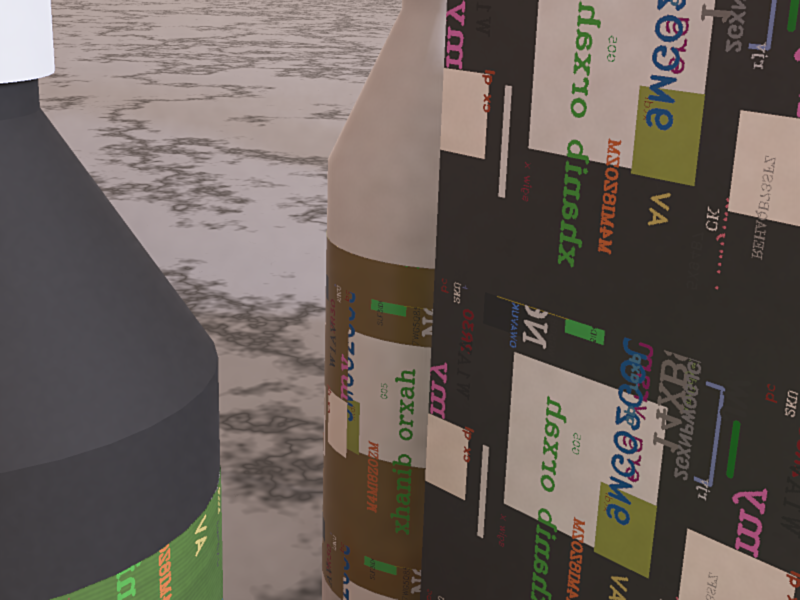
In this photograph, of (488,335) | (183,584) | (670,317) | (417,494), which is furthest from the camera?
(417,494)

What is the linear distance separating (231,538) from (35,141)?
21.8cm

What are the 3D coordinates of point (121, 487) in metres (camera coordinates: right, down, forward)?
(-0.032, 0.021, 0.127)

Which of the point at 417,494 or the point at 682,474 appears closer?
the point at 682,474

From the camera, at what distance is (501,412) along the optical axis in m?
0.208

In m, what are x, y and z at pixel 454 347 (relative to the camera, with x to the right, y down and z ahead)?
(0.010, 0.009, 0.214)

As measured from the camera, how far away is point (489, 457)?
21.3 centimetres

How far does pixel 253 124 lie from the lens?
3.470 feet

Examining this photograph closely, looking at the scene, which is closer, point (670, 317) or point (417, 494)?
point (670, 317)

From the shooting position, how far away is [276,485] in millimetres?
363

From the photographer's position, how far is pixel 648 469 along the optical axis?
0.186 m

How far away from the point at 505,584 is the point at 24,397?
0.123 m

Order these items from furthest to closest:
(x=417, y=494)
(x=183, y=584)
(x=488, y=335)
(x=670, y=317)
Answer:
(x=417, y=494) > (x=488, y=335) > (x=670, y=317) > (x=183, y=584)

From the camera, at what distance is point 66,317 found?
12.5 cm

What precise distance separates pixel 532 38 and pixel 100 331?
0.094 metres

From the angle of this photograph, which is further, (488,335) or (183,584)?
(488,335)

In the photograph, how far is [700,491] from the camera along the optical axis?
179 millimetres

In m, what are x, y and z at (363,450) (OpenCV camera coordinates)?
(-0.008, 0.035, 0.257)

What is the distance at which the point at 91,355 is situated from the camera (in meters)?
0.126

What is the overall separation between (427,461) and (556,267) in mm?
56

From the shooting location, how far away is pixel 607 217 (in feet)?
0.597

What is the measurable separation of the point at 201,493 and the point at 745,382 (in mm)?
83

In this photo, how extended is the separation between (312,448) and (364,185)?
6.73 inches
